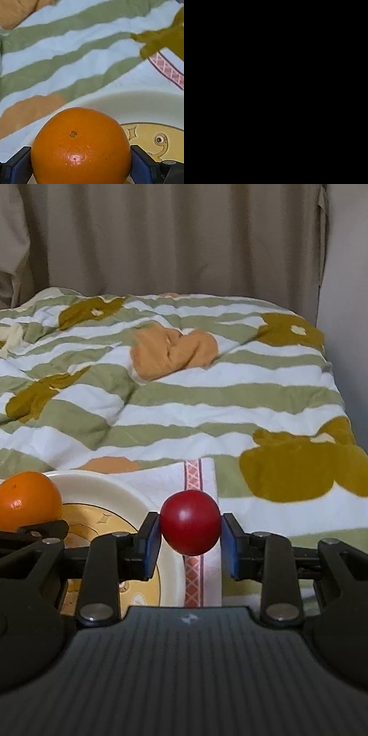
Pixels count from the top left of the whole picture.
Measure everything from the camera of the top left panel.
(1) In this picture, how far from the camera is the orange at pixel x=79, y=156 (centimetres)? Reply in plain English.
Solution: The camera is 12.1 cm from the orange at pixel x=79, y=156.
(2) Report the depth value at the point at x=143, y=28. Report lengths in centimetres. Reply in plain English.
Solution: It's roughly 58.3 cm from the lens.
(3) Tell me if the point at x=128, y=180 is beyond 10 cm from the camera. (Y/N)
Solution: Y
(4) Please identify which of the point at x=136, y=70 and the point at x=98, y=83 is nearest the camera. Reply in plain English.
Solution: The point at x=136, y=70 is closer to the camera.
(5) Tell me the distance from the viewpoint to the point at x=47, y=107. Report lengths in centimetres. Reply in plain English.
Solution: The depth is 41.4 cm.
